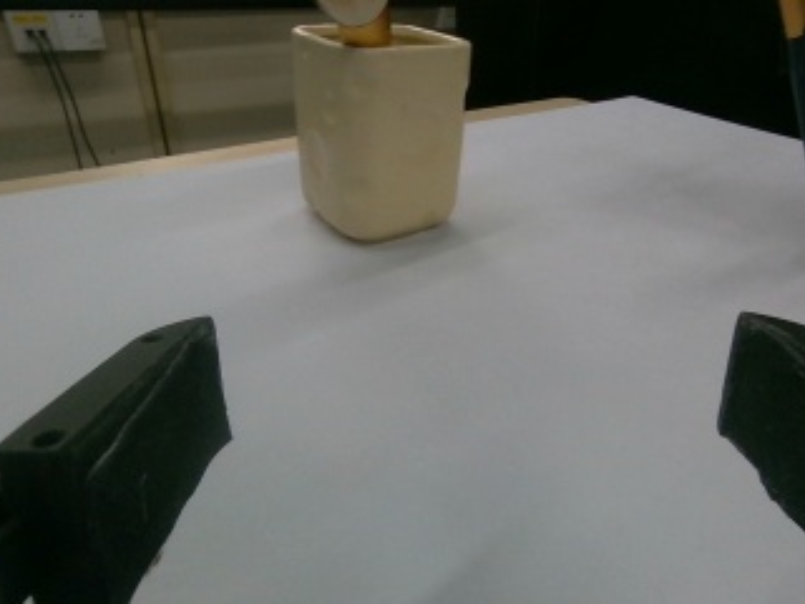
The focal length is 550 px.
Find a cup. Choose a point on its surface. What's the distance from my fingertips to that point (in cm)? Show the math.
Where the fingertips would meet: pixel (464, 338), depth: about 11.4 cm
Cup: pixel (378, 94), depth: about 27.4 cm
Forward = object depth - fingertip depth = 27.4 - 11.4 = 16.0 cm
Right of the fingertips: about -3.0 cm
Down from the fingertips: about -11.2 cm
Distance = sqrt(forward^2 + right^2 + down^2) = sqrt(16.0^2 + (-3.0)^2 + (-11.2)^2) = 19.8 cm
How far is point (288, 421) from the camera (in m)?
0.20
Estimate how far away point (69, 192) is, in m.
0.37
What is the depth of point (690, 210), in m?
0.40
